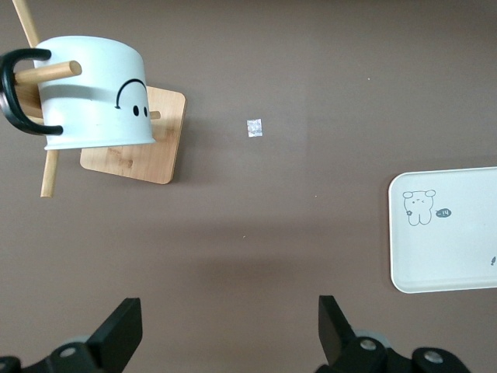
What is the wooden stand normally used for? Hanging mugs
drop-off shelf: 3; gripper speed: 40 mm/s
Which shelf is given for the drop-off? The drop-off shelf is 3.
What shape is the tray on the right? It looks like a rectangle with rounded corners.
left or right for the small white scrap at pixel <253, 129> For the small white scrap at pixel <253, 129>, it's right.
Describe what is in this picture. Two black gripper fingers reach in over a brown surface with a white mug hanging on a wooden stand, a white tray at the right and a small pale scrap between them.
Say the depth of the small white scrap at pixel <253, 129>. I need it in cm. 52.6 cm from the camera.
